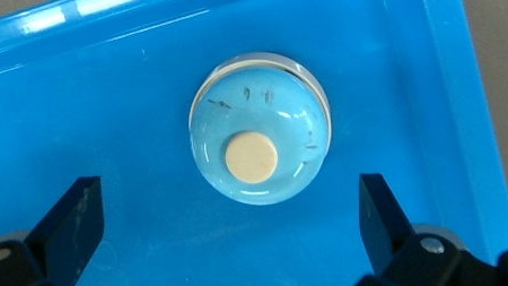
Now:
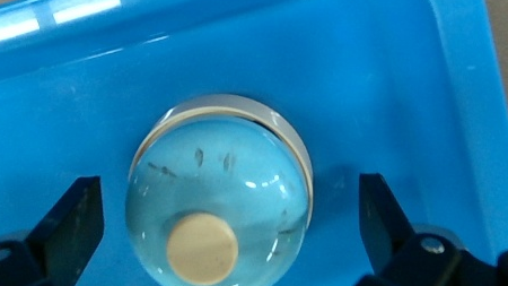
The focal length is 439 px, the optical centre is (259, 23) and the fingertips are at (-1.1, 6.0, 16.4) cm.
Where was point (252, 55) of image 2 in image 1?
[280, 22]
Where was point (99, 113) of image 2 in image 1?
[160, 71]
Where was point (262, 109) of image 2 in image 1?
[290, 62]
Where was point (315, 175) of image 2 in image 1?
[332, 113]
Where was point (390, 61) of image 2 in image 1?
[389, 26]
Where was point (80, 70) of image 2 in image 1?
[141, 38]
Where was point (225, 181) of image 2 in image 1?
[266, 109]
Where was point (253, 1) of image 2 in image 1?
out of view
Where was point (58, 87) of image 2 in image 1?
[122, 52]
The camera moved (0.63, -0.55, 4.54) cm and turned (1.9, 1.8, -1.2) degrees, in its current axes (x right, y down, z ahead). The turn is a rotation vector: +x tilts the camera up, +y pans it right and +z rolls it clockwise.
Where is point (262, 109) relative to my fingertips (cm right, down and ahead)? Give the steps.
Same point in image 1: (290, 62)
Lens distortion: small
Without the rotation = (290, 62) rotated by (-1.9, -1.8, 1.2) degrees = (275, 77)
Shift in y = 77 - 109 = -32 px
Pixels from centre = 77 - 23 = 54 px
Depth = (focal length * move down - pixels from centre * move ahead) / shift = (439 * (-0.55) - 54 * 4.54) / (-32) = (-241.45 - 245.16) / (-32) = -486.61 / (-32) = 15.2 cm
Right of the camera = (x - centre x) * depth / focal length = (262 - 259) * 15.2 / 439 = 0.1 cm
Down from the camera = (y - centre y) * depth / focal length = (109 - 23) * 15.2 / 439 = 3.0 cm
Offset = (right, down, depth) - fingertips = (0.1, 3.0, 15.2) - (-1.1, 6.0, 16.4) = (1.2, -3.0, -1.2) cm
Between the fingers? no
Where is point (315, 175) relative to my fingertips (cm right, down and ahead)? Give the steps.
Same point in image 1: (332, 113)
Lens distortion: small
Without the rotation = (332, 113) rotated by (-1.9, -1.8, 1.2) degrees = (316, 129)
Shift in y = 129 - 175 = -46 px
Pixels from centre = 129 - 23 = 106 px
Depth = (focal length * move down - pixels from centre * move ahead) / shift = (439 * (-0.55) - 106 * 4.54) / (-46) = (-241.45 - 481.24) / (-46) = -722.69 / (-46) = 15.7 cm
Right of the camera = (x - centre x) * depth / focal length = (315 - 259) * 15.7 / 439 = 2.0 cm
Down from the camera = (y - centre y) * depth / focal length = (175 - 23) * 15.7 / 439 = 5.4 cm
Offset = (right, down, depth) - fingertips = (2.0, 5.4, 15.7) - (-1.1, 6.0, 16.4) = (3.1, -0.6, -0.7) cm
Between the fingers? maybe
